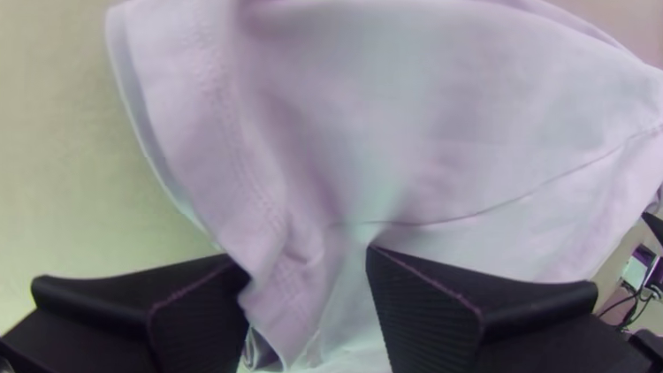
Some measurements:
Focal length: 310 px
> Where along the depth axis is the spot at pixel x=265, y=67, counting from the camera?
8.2 centimeters
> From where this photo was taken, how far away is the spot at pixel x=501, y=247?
13.1 centimeters
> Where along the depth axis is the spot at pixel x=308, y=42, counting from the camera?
8.2 centimeters
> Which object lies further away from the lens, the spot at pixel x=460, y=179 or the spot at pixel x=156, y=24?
the spot at pixel x=460, y=179
